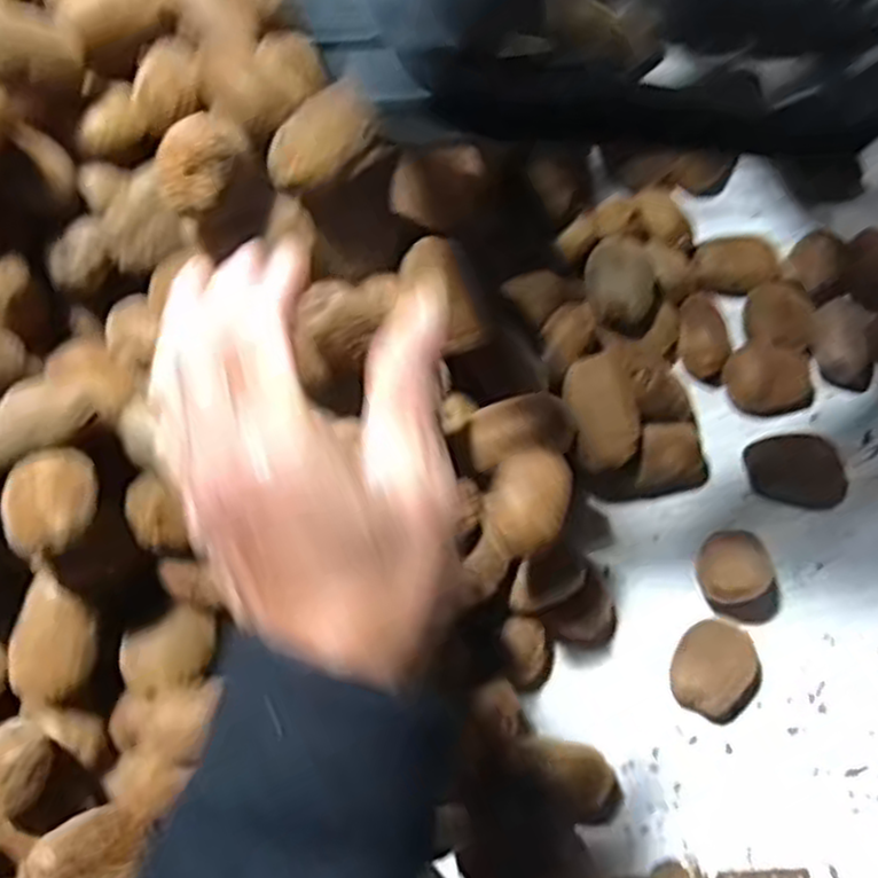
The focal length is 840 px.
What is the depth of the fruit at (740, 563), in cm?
58.2
